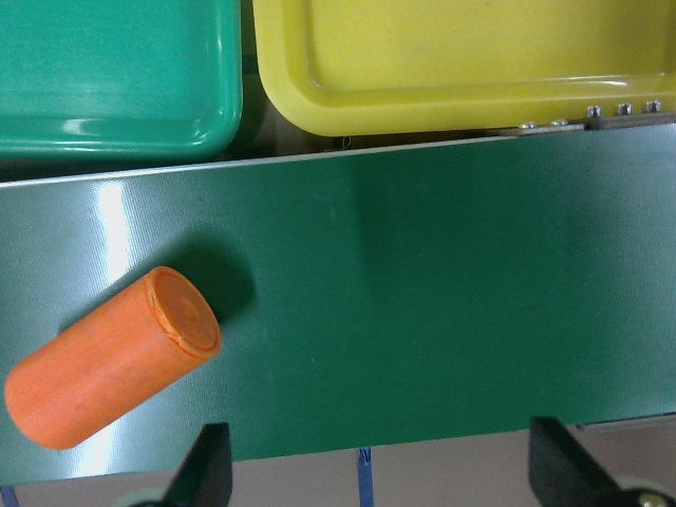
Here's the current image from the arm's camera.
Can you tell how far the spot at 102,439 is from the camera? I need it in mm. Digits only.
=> 243
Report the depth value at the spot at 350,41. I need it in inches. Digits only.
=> 10.5
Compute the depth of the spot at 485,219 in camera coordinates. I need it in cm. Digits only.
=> 22.5
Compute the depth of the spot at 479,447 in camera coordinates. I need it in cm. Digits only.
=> 34.0
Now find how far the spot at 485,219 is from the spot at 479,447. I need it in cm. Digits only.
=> 19.2
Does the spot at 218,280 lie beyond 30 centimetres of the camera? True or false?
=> False.
